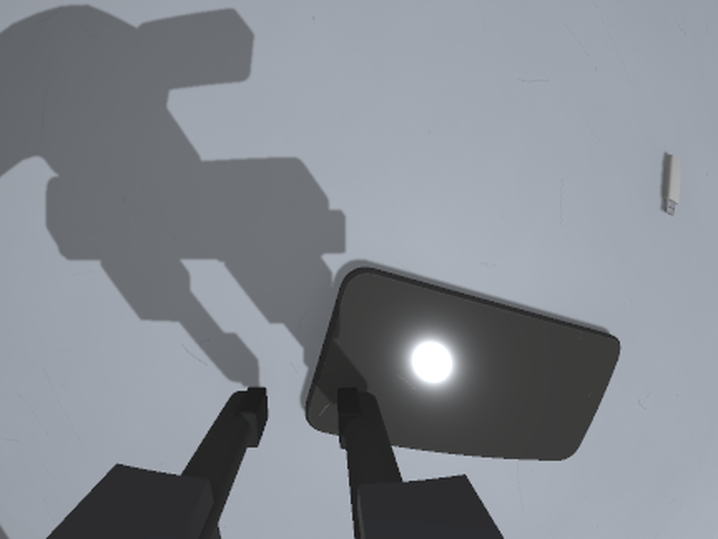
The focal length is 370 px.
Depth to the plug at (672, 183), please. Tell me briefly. The plug at (672, 183) appears at a camera distance of 14.6 cm.
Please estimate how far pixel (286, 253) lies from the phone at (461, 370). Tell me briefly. Going straight from pixel (286, 253) to the phone at (461, 370) covers 8.4 cm.
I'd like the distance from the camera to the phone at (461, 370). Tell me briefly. The phone at (461, 370) lies at roughly 14.3 cm from the camera.
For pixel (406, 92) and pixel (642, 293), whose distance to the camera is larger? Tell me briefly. In this photo, of pixel (406, 92) and pixel (642, 293), the more distant one is pixel (642, 293).
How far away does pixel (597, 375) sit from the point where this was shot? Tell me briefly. The estimated depth of pixel (597, 375) from the camera is 15.1 cm.
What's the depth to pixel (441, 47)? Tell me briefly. Measured from the camera, pixel (441, 47) is 13.3 cm away.
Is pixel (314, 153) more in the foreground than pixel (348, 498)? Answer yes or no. Yes
